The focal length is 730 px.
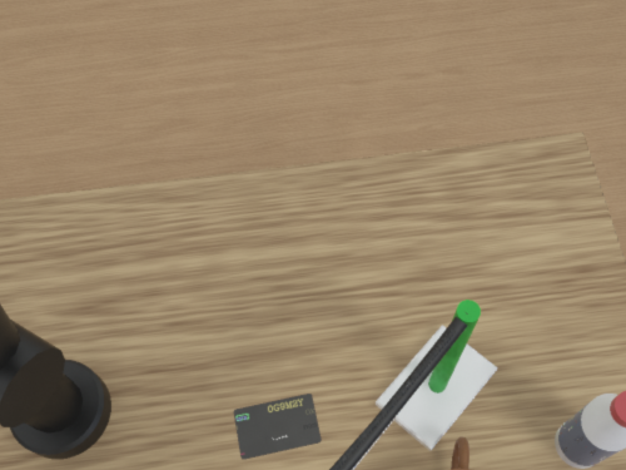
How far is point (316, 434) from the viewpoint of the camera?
762mm

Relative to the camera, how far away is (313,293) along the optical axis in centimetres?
83.6

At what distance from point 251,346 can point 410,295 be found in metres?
0.189

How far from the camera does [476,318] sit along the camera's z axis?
57.2cm

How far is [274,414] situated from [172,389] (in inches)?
4.58

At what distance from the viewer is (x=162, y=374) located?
0.800m

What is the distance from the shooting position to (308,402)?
30.62 inches

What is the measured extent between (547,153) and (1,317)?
65.5cm

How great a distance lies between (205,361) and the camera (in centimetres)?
80.4

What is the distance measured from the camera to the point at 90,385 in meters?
0.761

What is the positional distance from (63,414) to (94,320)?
141mm

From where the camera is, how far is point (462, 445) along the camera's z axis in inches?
26.67

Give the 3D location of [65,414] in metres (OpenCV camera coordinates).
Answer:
(-0.245, 0.177, 0.720)

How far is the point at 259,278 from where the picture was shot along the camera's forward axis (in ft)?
2.779

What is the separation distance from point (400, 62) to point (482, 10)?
0.309m

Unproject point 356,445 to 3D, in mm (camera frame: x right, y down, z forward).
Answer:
(32, 156, 537)

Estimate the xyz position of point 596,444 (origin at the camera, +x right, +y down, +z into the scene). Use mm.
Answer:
(256, 189, 652)
